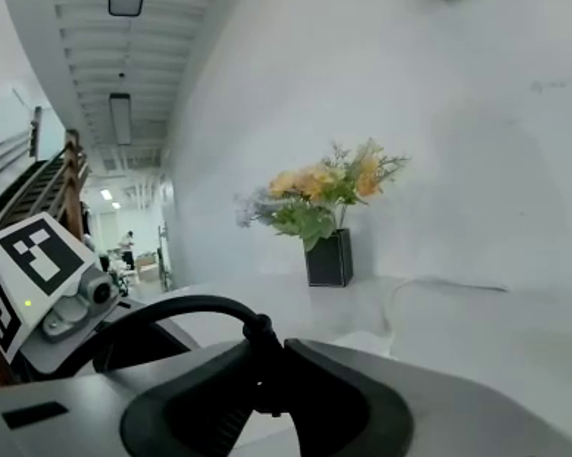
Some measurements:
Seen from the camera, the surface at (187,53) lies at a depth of 172 cm.
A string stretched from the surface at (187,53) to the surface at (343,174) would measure 238 cm.
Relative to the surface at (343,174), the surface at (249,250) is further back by 72 cm.
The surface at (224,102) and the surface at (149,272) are 334 cm apart.
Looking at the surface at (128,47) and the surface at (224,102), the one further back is the surface at (128,47).
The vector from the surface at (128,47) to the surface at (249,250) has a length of 217 cm.
